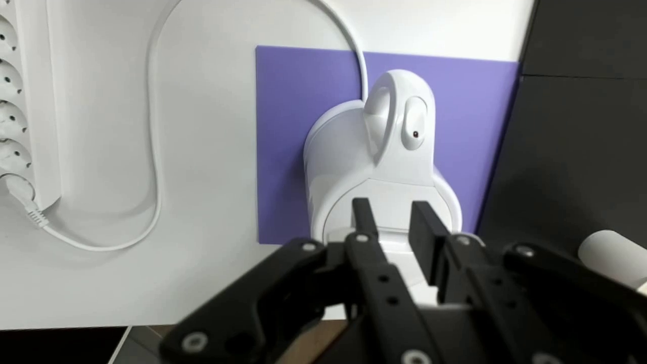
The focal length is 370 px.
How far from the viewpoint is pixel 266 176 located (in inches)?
18.35

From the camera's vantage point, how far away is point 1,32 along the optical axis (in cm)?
35.3

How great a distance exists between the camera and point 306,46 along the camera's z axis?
1.312 feet

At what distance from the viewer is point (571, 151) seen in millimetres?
464

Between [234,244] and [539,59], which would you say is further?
[234,244]

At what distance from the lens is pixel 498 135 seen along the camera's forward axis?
455 mm

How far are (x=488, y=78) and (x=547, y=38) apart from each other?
0.228ft

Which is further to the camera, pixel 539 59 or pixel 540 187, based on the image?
pixel 540 187

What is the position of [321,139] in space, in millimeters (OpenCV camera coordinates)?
(-4, -45, 381)

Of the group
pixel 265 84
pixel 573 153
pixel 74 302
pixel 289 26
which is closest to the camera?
pixel 289 26

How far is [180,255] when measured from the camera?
516 millimetres

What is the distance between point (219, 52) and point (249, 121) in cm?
8.1

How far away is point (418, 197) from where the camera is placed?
283mm

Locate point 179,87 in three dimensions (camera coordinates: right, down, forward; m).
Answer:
(-0.163, -0.108, 0.414)

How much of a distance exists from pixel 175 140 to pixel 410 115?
0.981 feet

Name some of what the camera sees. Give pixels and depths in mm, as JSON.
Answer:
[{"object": "kettle", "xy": [399, 172], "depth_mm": 272}, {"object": "looped handle", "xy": [404, 83], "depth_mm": 277}, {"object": "purple mat", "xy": [285, 101], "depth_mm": 425}, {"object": "black tabletop", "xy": [571, 162], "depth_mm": 471}]

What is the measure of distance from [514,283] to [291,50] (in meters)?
0.36

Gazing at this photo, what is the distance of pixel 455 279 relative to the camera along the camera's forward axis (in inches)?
4.51
